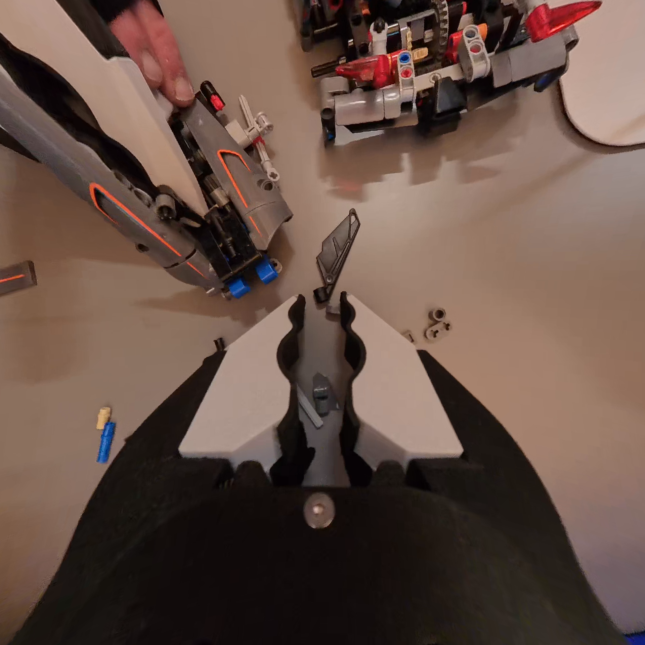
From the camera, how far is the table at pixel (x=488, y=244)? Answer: 15.5 cm
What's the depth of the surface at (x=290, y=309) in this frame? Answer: 11.8 cm
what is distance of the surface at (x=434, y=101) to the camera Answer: 13.2 cm
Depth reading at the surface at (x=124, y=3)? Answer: 11.1 cm
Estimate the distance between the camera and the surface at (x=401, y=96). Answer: 13.2 cm
